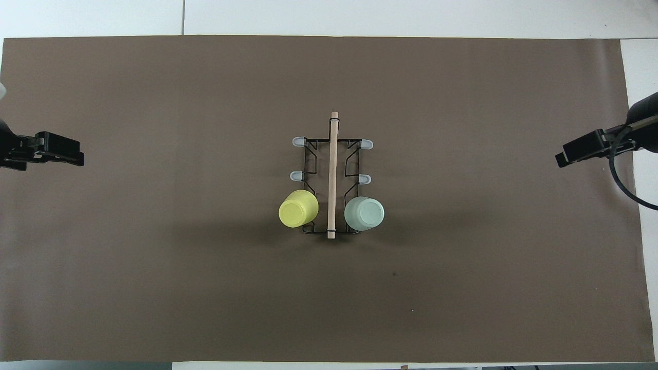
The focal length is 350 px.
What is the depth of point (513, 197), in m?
0.849
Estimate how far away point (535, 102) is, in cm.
87.9
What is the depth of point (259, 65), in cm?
89.2
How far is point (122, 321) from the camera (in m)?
0.814
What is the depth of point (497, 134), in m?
0.876
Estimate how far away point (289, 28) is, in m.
0.903
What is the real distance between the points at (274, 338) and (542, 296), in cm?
63.4
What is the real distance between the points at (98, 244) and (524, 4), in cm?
122.4
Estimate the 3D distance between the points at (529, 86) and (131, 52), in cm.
100.9
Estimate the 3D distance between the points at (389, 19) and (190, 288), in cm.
83.1
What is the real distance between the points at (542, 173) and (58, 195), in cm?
117.5
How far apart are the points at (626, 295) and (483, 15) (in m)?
0.760
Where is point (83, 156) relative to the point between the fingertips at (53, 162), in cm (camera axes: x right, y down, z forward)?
5.4, -0.7, -1.0
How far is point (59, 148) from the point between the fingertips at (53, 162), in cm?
10.5
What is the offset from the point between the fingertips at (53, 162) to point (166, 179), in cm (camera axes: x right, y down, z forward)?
3.9, 2.3, 30.0
